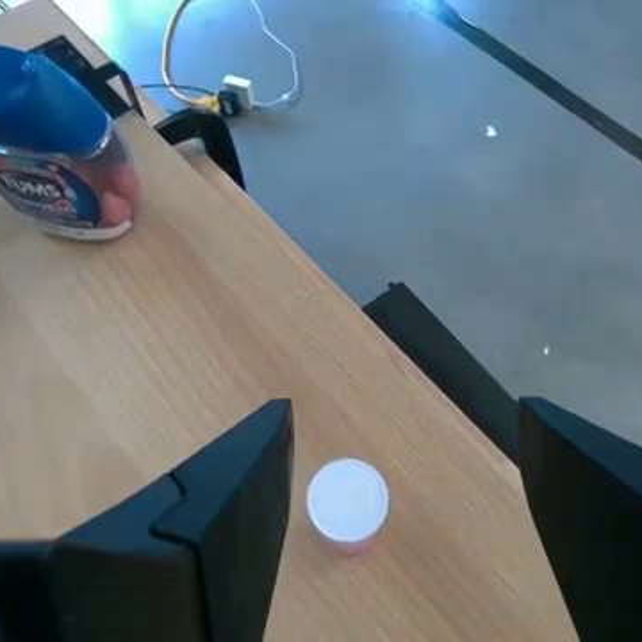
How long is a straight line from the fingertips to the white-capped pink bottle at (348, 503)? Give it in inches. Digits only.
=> 3.4
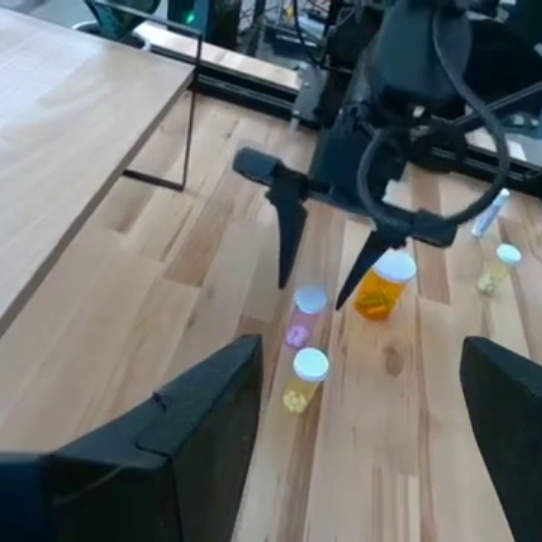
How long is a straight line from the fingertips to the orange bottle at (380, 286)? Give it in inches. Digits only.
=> 14.6
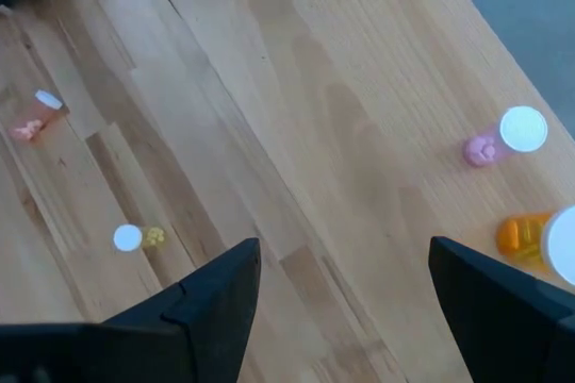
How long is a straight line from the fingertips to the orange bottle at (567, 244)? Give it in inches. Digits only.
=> 5.6
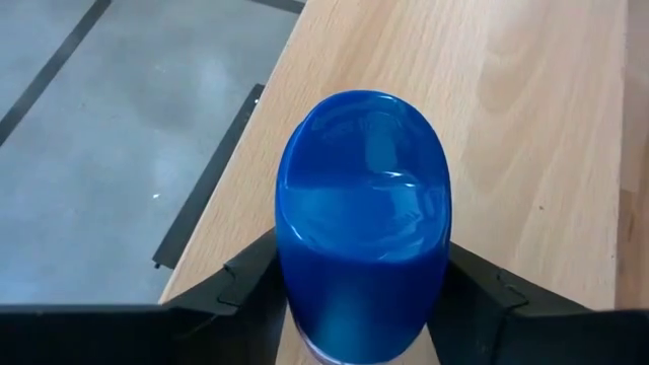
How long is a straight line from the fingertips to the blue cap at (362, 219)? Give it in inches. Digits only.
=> 1.6
